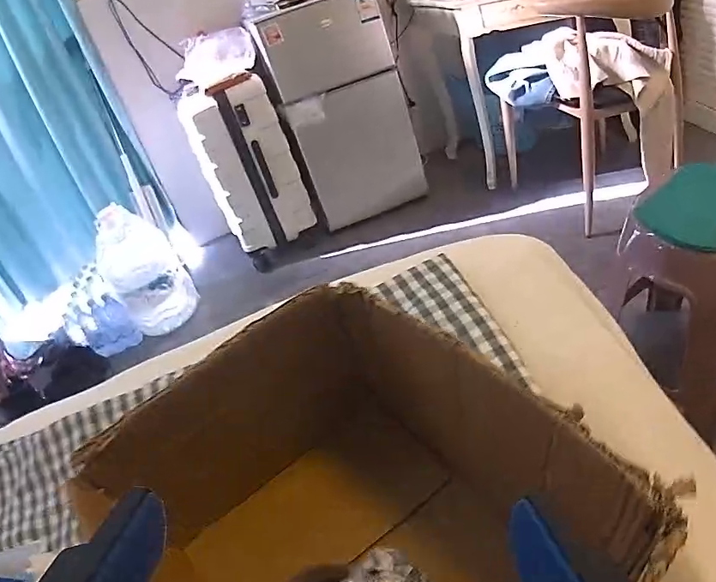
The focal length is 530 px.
1. Give the depth of the spot at pixel [518, 4] relative to the camera.
A) 154 cm
B) 62 cm
C) 98 cm
A
2. distance camera the desk near [512, 3]
A) 103 cm
B) 153 cm
B
3. Is the stool near [708, 285] more remote from the camera than the fridge near [339, 114]?
A) Yes
B) No
B
4. Relative to the camera, is the chair near [588, 129] farther off than the cardboard box near [562, 455]?
A) No
B) Yes
B
